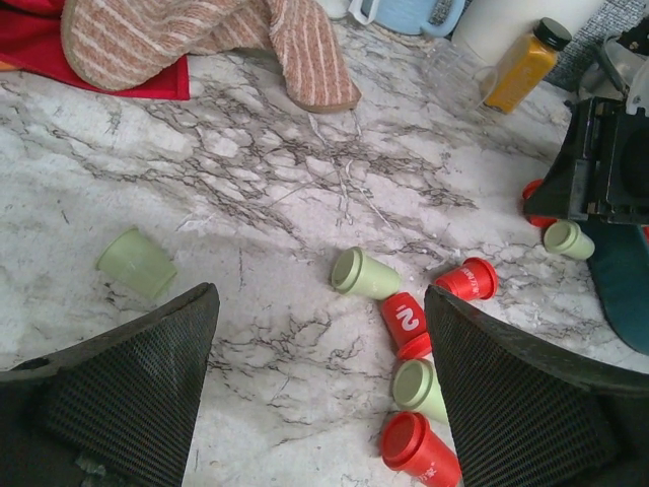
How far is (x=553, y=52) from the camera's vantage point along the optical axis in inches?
17.73

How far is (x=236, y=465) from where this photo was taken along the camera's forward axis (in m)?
0.22

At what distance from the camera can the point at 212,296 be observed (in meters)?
0.14

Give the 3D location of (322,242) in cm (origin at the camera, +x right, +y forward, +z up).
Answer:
(-0.1, 31.2, 0.2)

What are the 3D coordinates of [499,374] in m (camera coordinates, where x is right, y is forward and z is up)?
(0.039, 0.088, -0.029)

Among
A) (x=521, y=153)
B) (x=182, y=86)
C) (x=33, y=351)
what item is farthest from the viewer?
(x=521, y=153)

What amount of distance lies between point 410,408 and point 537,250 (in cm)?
24.6

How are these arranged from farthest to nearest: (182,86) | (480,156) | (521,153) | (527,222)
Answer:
(521,153), (480,156), (527,222), (182,86)

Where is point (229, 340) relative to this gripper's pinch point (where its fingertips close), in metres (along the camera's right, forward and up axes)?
(-0.053, 0.099, -0.042)

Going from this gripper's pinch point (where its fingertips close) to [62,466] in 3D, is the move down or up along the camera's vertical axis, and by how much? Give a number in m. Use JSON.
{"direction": "down", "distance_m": 0.019}

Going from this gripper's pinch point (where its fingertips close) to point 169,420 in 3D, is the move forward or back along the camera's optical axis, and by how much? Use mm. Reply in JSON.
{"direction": "back", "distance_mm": 46}

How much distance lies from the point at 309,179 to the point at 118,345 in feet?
0.88

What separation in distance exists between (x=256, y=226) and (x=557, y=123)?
19.44 inches

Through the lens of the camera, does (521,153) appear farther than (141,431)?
Yes

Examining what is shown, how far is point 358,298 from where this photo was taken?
29.7 centimetres

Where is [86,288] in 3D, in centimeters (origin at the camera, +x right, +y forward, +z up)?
(-14.1, 23.4, -2.6)

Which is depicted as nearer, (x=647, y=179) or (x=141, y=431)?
(x=141, y=431)

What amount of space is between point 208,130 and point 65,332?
187 millimetres

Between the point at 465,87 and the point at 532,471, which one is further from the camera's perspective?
the point at 465,87

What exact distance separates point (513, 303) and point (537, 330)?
0.03 meters

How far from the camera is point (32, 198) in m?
0.25

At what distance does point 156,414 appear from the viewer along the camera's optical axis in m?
0.10

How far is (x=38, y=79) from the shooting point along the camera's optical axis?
296 mm

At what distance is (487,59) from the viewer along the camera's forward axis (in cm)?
51.7

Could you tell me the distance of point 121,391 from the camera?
3.09 inches

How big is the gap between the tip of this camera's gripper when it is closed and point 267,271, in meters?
0.14

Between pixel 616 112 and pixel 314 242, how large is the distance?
0.839ft
